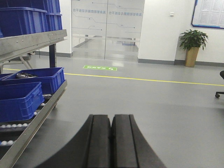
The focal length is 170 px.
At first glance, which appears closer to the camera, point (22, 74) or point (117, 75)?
point (22, 74)

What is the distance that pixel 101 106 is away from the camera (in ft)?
6.989

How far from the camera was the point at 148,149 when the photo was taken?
8.4cm

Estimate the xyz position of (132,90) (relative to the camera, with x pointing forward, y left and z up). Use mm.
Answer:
(2706, -379, -224)

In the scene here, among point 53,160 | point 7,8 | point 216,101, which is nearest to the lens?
point 53,160

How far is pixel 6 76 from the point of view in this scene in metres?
1.651

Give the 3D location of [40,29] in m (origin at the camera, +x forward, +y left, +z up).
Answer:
(1.174, 0.469, 0.323)

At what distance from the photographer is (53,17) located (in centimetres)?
146.5

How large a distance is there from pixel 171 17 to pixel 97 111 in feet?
11.261

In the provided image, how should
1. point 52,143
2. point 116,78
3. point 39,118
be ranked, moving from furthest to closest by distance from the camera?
point 116,78 → point 52,143 → point 39,118

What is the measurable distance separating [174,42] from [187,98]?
7.620 feet

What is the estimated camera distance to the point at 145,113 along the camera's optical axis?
2041 mm

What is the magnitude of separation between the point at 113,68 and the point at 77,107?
79.35 inches

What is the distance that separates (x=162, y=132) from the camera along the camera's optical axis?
1.706 m

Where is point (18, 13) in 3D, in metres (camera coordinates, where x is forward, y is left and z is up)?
(0.951, 0.501, 0.350)

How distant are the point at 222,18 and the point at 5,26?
5095 millimetres

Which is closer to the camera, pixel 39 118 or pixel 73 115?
pixel 39 118

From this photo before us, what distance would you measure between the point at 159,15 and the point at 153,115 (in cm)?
312.4

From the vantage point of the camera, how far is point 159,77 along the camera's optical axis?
3.456 metres

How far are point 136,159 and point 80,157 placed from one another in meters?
0.026

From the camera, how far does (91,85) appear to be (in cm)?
280.1

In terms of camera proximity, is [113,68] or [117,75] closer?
[117,75]

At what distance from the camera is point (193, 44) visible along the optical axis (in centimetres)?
427.0
